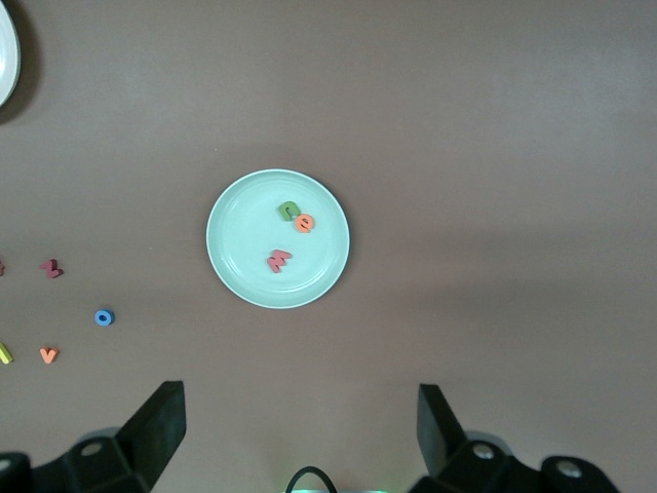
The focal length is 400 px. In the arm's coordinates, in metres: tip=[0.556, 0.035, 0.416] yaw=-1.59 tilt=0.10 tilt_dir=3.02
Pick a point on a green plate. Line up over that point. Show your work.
Green plate: pixel (237, 278)
Where the gripper would land: (323, 228)
Offset right in the picture ≈ -0.126 m
Offset up in the picture ≈ -0.072 m
Picture right, in the arm's axes = (cos(yaw), sin(yaw)) = (cos(-1.59), sin(-1.59)) = (-0.019, -1.000)
Picture up, in the arm's axes = (-sin(yaw), cos(yaw)) = (1.000, -0.019)
Move = offset right · picture right + offset up · picture up = -0.126 · (-0.019, -1.000) + (-0.072) · (1.000, -0.019) = (-0.070, 0.127) m
Target = tip + move = (0.556, 0.035) + (-0.070, 0.127) = (0.486, 0.162) m
Distance to move = √((-0.070)² + 0.127²) = 0.145 m
Already lined up (within 0.02 m)? 0.145 ≥ 0.02, so no
